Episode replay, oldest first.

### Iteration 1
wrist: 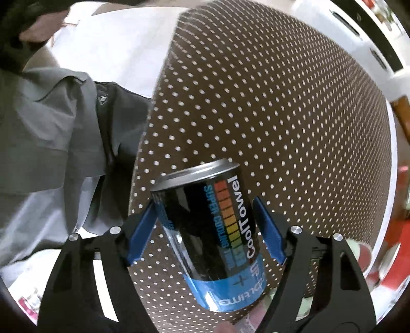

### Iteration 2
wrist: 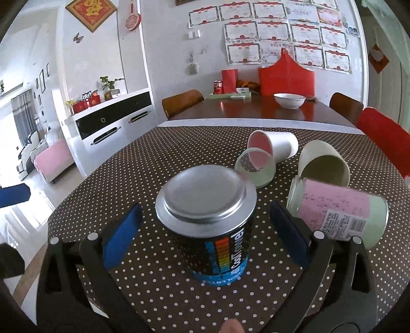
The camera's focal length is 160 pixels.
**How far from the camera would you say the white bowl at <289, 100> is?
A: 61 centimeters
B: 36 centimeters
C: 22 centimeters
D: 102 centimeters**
A

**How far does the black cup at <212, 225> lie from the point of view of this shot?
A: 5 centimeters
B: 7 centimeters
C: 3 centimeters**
B

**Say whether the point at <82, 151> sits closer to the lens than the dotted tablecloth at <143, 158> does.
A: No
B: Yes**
A

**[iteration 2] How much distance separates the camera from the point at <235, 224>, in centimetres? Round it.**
7 centimeters

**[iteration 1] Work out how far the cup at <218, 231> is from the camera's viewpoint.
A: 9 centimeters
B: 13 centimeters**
A

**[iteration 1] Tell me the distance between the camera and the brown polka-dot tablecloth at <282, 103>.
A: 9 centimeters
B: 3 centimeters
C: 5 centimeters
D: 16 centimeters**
D

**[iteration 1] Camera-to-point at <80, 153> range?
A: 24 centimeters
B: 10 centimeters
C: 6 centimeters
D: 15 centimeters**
A

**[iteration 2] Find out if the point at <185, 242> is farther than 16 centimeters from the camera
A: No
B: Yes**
A

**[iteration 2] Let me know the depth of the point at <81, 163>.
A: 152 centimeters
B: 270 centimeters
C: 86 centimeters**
C

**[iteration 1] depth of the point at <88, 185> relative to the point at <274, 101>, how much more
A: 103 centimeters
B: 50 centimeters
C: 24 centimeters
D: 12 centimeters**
D

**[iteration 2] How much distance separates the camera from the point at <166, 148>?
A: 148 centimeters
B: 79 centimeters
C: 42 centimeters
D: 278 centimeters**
C

